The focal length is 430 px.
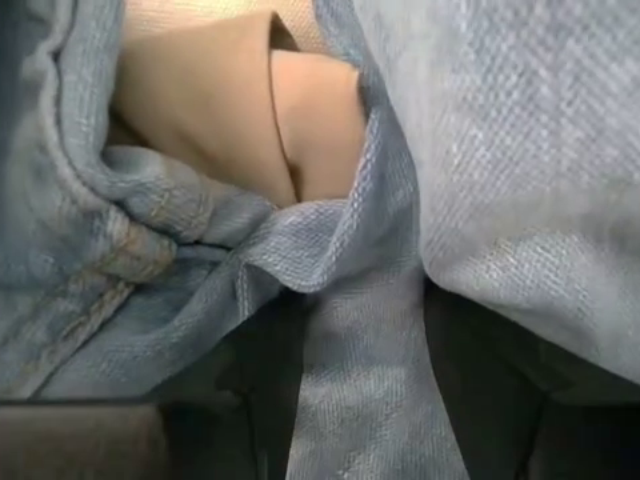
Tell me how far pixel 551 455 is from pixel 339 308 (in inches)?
2.21

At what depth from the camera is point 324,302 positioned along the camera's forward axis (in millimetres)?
105

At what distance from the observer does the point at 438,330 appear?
95mm

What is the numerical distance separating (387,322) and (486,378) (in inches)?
1.39

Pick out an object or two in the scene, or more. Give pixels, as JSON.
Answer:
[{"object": "blue shirt", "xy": [562, 174]}]

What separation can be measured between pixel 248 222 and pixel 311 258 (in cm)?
1.6

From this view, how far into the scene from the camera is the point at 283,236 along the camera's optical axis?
0.10 m

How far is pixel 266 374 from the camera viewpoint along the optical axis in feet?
0.23

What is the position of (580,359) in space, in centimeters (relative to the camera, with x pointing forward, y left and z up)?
(6.6, -4.0, -1.8)

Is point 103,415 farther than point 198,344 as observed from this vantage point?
No

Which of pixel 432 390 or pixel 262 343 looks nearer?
pixel 262 343

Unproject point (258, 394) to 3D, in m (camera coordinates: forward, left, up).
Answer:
(0.064, 0.009, -0.023)

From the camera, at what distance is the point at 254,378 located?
0.07m

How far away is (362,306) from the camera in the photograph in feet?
0.34

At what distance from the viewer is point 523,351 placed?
0.07m

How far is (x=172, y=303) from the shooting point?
10.3 centimetres

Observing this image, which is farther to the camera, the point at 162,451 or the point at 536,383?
the point at 536,383

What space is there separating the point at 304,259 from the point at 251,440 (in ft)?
0.14
